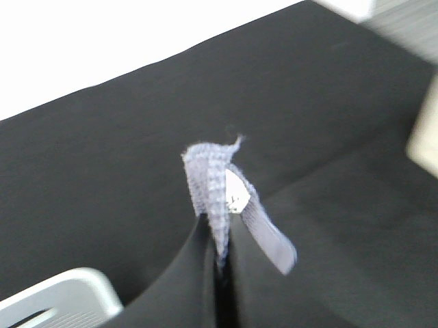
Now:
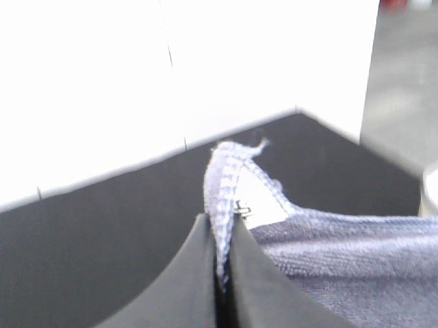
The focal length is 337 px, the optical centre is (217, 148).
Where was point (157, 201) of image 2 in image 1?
[181, 93]
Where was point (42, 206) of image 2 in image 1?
[73, 102]
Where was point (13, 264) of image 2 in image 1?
[67, 151]
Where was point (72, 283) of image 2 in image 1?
[126, 161]
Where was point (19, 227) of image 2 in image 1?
[59, 122]
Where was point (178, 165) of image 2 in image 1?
[192, 60]
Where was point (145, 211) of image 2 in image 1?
[173, 102]
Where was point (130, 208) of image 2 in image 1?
[158, 100]
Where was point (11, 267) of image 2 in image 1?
[67, 153]
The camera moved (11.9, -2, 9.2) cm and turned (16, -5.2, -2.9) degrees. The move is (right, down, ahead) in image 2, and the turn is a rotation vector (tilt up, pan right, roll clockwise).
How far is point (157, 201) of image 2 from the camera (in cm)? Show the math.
Same point in image 1: (181, 93)
Lens distortion: small
Corrected for the turn = (181, 93) rotated by (-16, 5.2, 2.9) degrees = (212, 187)
Parallax in x = 212 - 157 = 55 px
Pixels from centre = 212 - 217 = -5 px
Depth = (focal length * move right - pixels from centre * move ahead) / parallax = (337 * 11.9 - (-5) * 9.2) / 55 = (4010.3 - (-46)) / 55 = 4056.3 / 55 = 73.8 cm
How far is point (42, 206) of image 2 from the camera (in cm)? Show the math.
Same point in image 1: (73, 102)
Lens distortion: small
Corrected for the turn = (73, 102) rotated by (-16, 5.2, 2.9) degrees = (108, 190)
Parallax in x = 108 - 42 = 66 px
Pixels from centre = 108 - 217 = -109 px
Depth = (focal length * move right - pixels from centre * move ahead) / parallax = (337 * 11.9 - (-109) * 9.2) / 66 = (4010.3 - (-1002.8)) / 66 = 5013.1 / 66 = 76.0 cm
